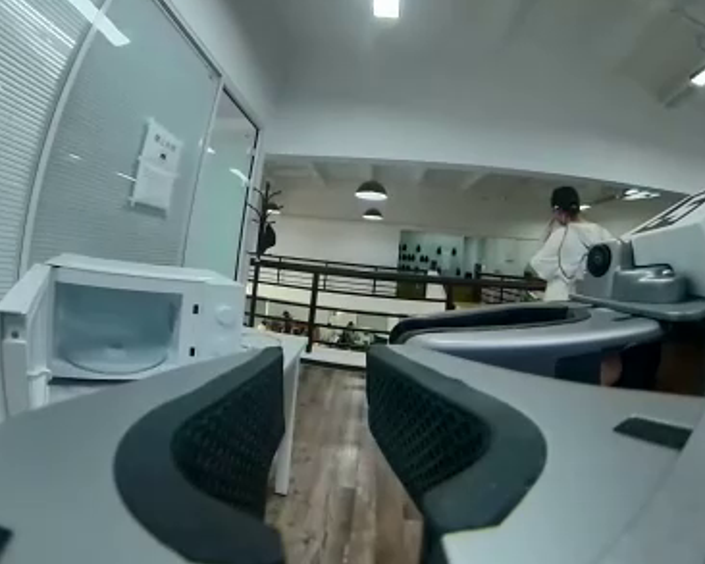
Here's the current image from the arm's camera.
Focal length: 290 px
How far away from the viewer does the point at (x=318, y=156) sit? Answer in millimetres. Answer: 2674 millimetres
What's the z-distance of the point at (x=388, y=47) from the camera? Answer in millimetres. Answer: 2504 millimetres
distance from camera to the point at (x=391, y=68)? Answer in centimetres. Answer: 253.0 centimetres
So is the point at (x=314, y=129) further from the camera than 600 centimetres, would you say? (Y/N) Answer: N
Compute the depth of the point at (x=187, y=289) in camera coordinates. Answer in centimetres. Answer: 61.0 centimetres
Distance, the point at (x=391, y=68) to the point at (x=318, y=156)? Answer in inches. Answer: 50.4 inches
